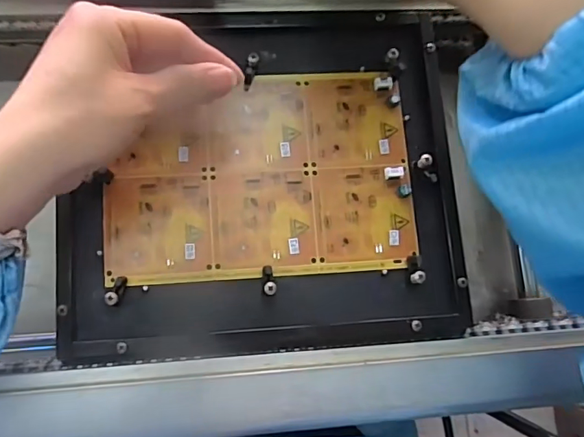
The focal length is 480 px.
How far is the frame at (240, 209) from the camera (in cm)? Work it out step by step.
Edges: (55, 201), (457, 201)
Real span ~ 27.4 cm
Span in the image = 457 - 55 = 402 px
Distance from the camera = focal length * real span / span in the image = 480 * 27.4 / 402 = 32.7 cm
